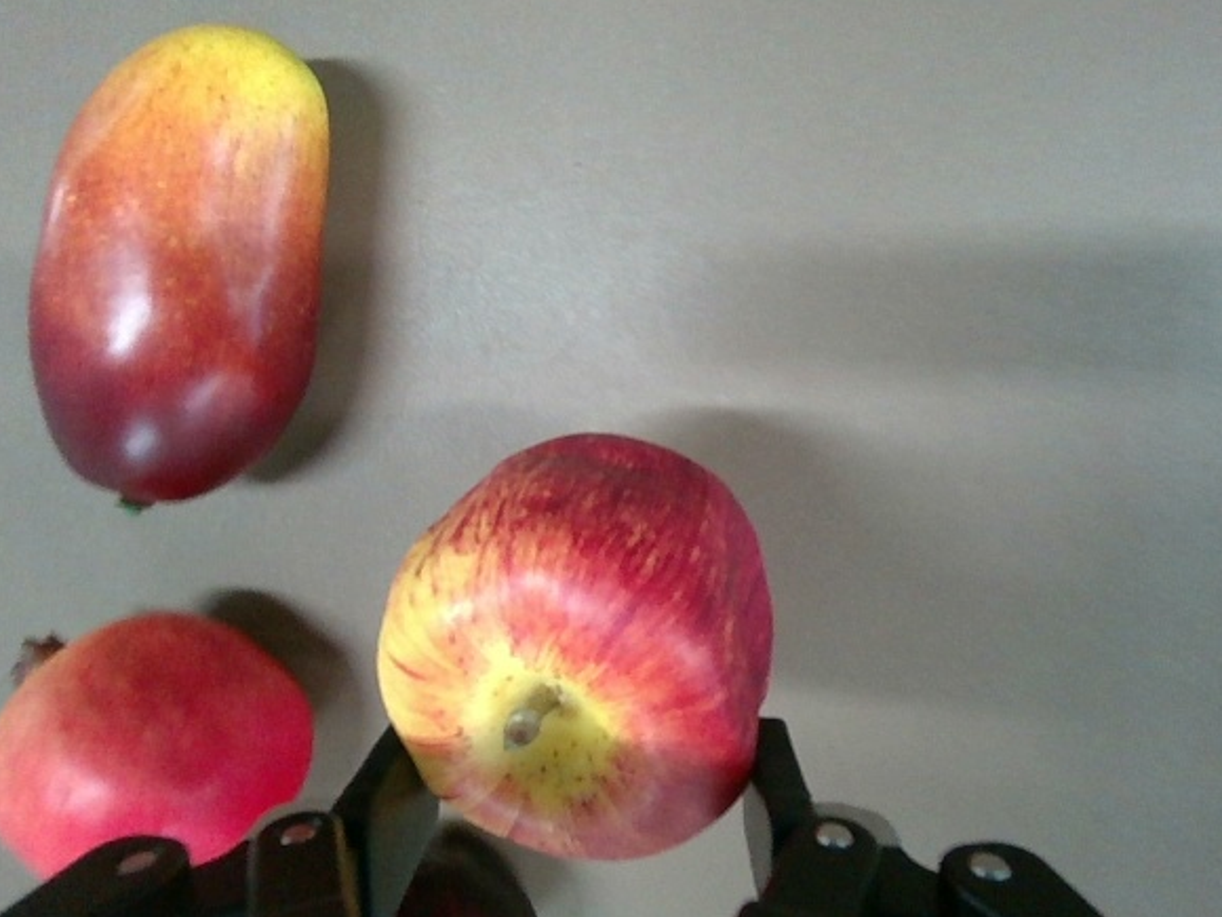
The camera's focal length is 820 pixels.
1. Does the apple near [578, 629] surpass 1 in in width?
yep
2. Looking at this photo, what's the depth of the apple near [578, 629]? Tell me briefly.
4.8 in from the camera.
